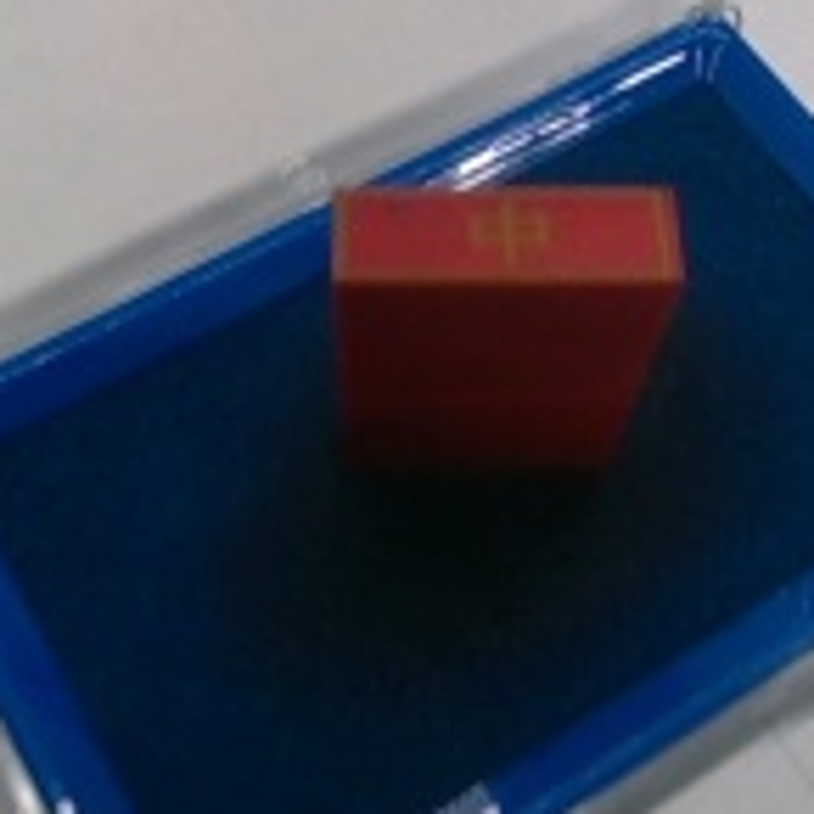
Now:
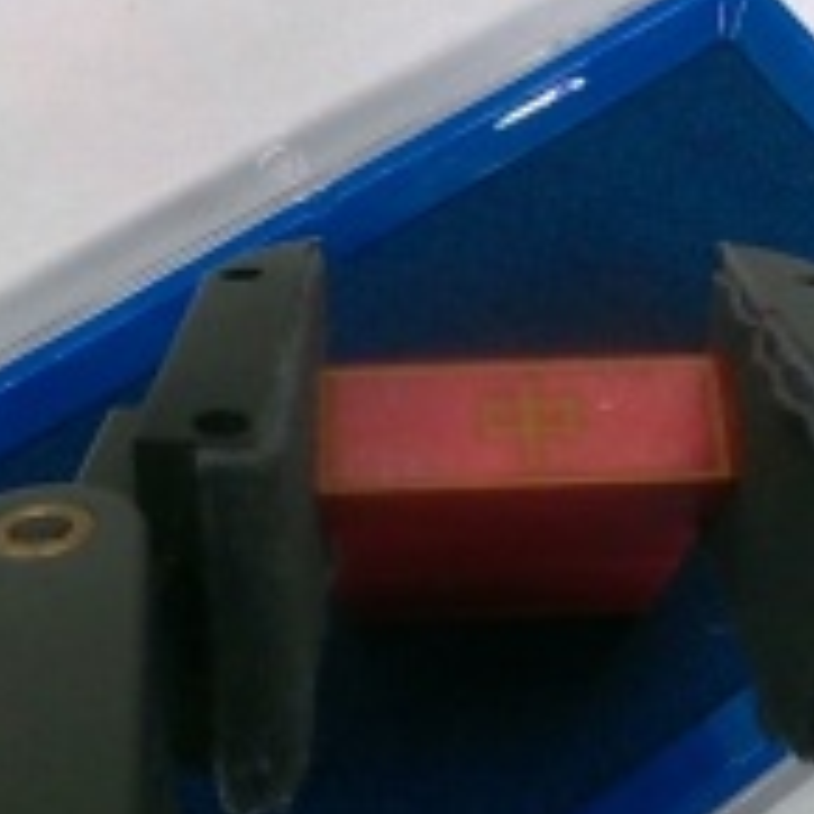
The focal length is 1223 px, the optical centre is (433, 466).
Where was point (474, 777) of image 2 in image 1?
[453, 711]
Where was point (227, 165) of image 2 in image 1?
[253, 180]
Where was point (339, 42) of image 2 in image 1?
[359, 76]
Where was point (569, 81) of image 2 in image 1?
[561, 113]
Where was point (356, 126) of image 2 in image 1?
[371, 150]
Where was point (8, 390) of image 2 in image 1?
[52, 359]
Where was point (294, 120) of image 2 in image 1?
[315, 143]
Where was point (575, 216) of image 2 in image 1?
hidden
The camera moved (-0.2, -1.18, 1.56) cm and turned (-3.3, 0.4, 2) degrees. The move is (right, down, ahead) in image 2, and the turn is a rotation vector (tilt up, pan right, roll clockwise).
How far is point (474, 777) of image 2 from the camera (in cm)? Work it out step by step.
In image 1: (453, 711)
Lens distortion: small
With the camera's turn undone = (453, 711) rotated by (3.3, -0.4, -2) degrees = (452, 638)
Parallax in y = 638 - 777 = -139 px
Pixels from centre = 638 - 466 = 172 px
Depth = (focal length * move down - pixels from centre * move ahead) / parallax = (1223 * (-1.18) - 172 * 1.56) / (-139) = (-1443.14 - 268.32) / (-139) = -1711.46 / (-139) = 12.3 cm
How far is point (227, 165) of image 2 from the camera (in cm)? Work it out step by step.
In image 1: (253, 180)
Lens distortion: small
With the camera's turn undone = (253, 180) rotated by (3.3, -0.4, -2) degrees = (230, 111)
Parallax in y = 111 - 165 = -54 px
Pixels from centre = 111 - 466 = -355 px
Depth = (focal length * move down - pixels from centre * move ahead) / parallax = (1223 * (-1.18) - (-355) * 1.56) / (-54) = (-1443.14 - (-553.8)) / (-54) = -889.34 / (-54) = 16.5 cm
